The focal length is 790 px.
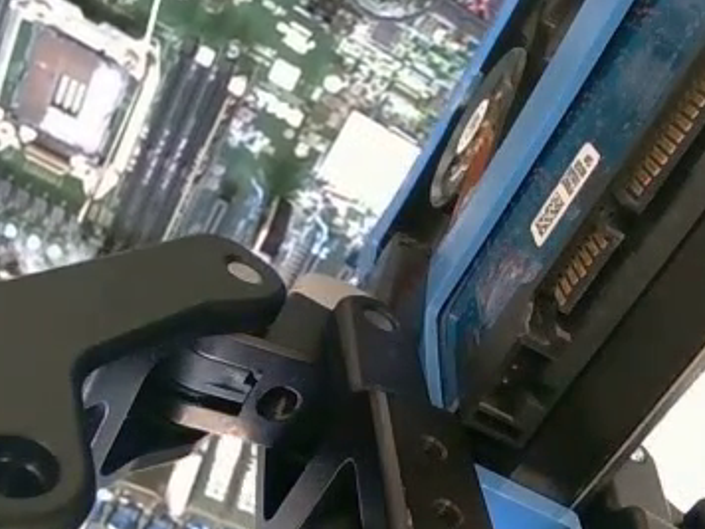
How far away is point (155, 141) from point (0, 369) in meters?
0.40

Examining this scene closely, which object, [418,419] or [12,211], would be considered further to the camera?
[12,211]

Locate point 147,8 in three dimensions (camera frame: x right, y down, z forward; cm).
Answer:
(-10.5, -13.2, 43.6)

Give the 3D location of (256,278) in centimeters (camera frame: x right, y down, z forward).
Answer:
(-1.3, 0.2, 11.2)

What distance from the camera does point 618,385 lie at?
0.10 meters

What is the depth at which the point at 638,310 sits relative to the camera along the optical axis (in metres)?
0.10

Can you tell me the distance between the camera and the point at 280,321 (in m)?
0.12

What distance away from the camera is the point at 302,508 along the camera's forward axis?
99mm

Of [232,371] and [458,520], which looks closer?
[458,520]

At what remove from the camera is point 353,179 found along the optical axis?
465 millimetres

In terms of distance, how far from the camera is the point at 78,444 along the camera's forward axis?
0.07 meters

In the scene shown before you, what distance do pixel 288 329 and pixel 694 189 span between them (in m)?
0.06

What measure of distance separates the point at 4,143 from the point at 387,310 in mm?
417

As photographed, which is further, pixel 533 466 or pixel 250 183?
pixel 250 183

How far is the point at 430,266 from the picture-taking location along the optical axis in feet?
0.48

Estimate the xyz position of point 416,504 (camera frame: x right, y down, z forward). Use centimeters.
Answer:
(0.7, 2.5, 8.0)

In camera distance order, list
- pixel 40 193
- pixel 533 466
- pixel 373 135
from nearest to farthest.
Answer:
pixel 533 466, pixel 373 135, pixel 40 193

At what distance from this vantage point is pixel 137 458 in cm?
10.1

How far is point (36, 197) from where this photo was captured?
49.0 centimetres

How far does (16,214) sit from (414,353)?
43.9 centimetres

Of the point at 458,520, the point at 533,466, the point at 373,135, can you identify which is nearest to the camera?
the point at 458,520

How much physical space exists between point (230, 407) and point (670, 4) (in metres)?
0.08
